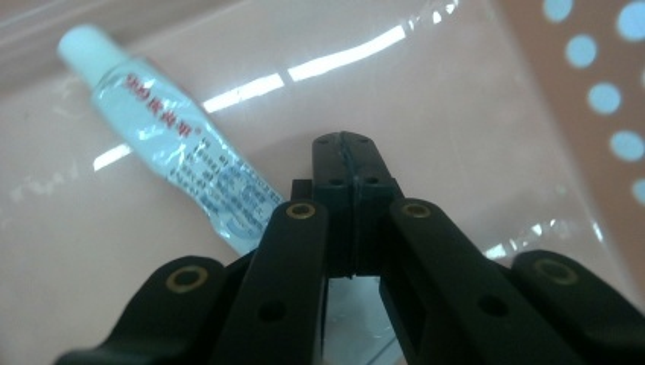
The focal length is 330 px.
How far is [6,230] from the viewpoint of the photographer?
0.343 ft

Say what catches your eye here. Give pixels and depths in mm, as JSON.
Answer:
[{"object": "small white-capped tube", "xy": [168, 133], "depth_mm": 100}]

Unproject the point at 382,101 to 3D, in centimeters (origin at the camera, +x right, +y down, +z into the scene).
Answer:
(2.0, -2.8, 11.2)

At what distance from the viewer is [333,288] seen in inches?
4.28

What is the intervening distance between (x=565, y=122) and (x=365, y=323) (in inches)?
3.70

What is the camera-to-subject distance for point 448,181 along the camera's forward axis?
0.366 ft

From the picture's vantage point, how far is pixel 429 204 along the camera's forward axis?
0.08m

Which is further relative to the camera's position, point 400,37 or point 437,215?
point 400,37

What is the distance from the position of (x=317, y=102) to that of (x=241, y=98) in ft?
0.08

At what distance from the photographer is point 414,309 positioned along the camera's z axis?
0.07 meters

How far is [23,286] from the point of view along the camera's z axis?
0.342 feet

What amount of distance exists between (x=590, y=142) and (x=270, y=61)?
10.7cm

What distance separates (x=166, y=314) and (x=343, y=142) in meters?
0.06

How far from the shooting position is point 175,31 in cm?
11.0

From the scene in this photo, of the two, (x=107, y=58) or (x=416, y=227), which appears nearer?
(x=416, y=227)

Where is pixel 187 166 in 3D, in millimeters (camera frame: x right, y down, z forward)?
(-41, -5, 100)

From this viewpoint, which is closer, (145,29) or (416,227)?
(416,227)

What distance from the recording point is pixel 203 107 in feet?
0.36
